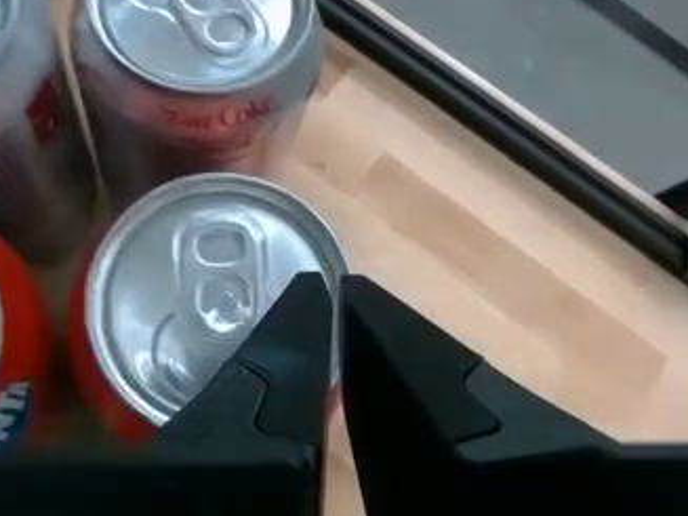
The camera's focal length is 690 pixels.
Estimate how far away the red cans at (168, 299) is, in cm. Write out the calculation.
True size ≈ 5.3 cm
Opposite edges: (94, 352), (303, 204)
Apparent size = √((303 − 94)² + (352 − 204)²) = 256 px
Depth = focal length × true size ÷ apparent size = 690 × 5.3 ÷ 256 = 14.3 cm
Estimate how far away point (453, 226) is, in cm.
44.5
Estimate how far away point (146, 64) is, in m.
0.16
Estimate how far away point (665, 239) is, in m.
0.45
